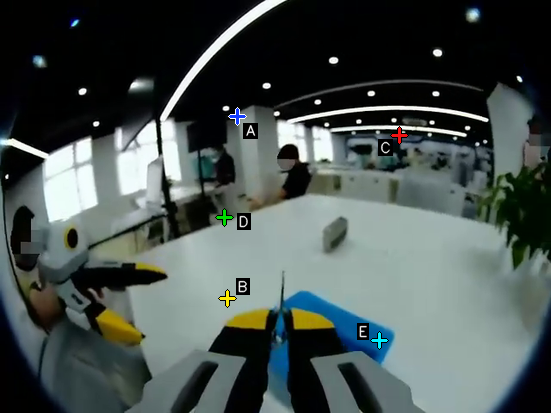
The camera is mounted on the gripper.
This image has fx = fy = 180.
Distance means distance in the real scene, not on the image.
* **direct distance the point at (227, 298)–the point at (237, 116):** 4.6 m.
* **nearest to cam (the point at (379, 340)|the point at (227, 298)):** The point at (379, 340).
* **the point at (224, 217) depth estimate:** 2.3 m.
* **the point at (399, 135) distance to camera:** 3.9 m.
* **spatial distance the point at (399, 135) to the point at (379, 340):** 5.6 m.
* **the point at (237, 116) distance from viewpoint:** 3.9 m.
